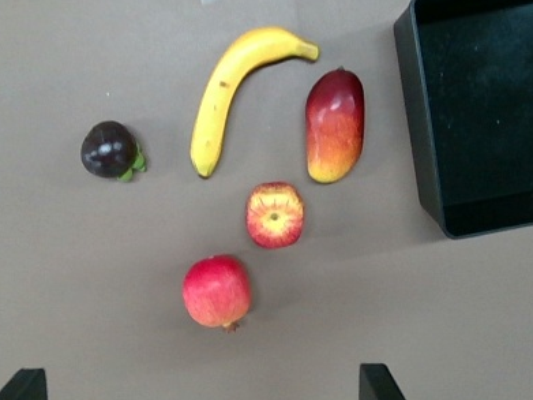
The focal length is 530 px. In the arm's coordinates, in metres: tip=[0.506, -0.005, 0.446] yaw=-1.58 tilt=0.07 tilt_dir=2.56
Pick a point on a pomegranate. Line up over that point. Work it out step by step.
Pomegranate: at (216, 288)
Going straight down, the gripper lands at: (245, 175)
Error right in the picture ≈ -0.032 m
Error up in the picture ≈ -0.112 m
Picture right, in the arm's axes = (cos(yaw), sin(yaw)) = (cos(-1.58), sin(-1.58)) = (-0.009, -1.000)
Picture up, in the arm's axes = (-sin(yaw), cos(yaw)) = (1.000, -0.009)
Move = error right · picture right + error up · picture up = -0.032 · (-0.009, -1.000) + (-0.112) · (1.000, -0.009) = (-0.112, 0.033) m
New position = tip + move = (0.506, -0.005) + (-0.112, 0.033) = (0.394, 0.028) m
Length of the move = √((-0.112)² + 0.033²) = 0.117 m
Lined up already (within 0.02 m)? 0.117 ≥ 0.02, so no
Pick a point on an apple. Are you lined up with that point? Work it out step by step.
Apple: at (273, 206)
Going straight down, the gripper lands at: (245, 175)
Error right in the picture ≈ 0.030 m
Error up in the picture ≈ -0.027 m
Picture right, in the arm's axes = (cos(yaw), sin(yaw)) = (cos(-1.58), sin(-1.58)) = (-0.009, -1.000)
Picture up, in the arm's axes = (-sin(yaw), cos(yaw)) = (1.000, -0.009)
Move = error right · picture right + error up · picture up = 0.030 · (-0.009, -1.000) + (-0.027) · (1.000, -0.009) = (-0.027, -0.030) m
New position = tip + move = (0.506, -0.005) + (-0.027, -0.030) = (0.479, -0.035) m
Length of the move = √((-0.027)² + (-0.030)²) = 0.040 m
Lined up (within 0.02 m)? 0.040 ≥ 0.02, so no
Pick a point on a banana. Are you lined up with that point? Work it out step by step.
Banana: at (265, 45)
Going straight down, the gripper lands at: (245, 175)
Error right in the picture ≈ 0.023 m
Error up in the picture ≈ 0.142 m
Picture right, in the arm's axes = (cos(yaw), sin(yaw)) = (cos(-1.58), sin(-1.58)) = (-0.009, -1.000)
Picture up, in the arm's axes = (-sin(yaw), cos(yaw)) = (1.000, -0.009)
Move = error right · picture right + error up · picture up = 0.023 · (-0.009, -1.000) + 0.142 · (1.000, -0.009) = (0.142, -0.024) m
New position = tip + move = (0.506, -0.005) + (0.142, -0.024) = (0.648, -0.029) m
Length of the move = √(0.142² + (-0.024)²) = 0.144 m
Lined up (within 0.02 m)? 0.144 ≥ 0.02, so no
